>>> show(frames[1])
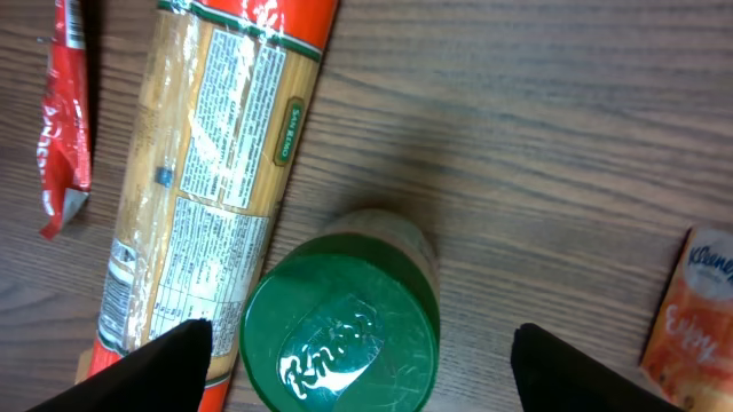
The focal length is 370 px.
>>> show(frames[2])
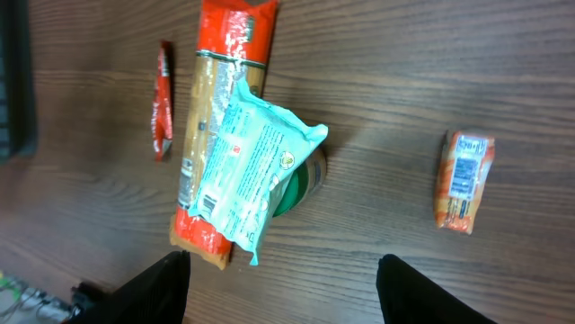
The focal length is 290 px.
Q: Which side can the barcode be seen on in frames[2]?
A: Right
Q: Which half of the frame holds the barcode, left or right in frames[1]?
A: Left
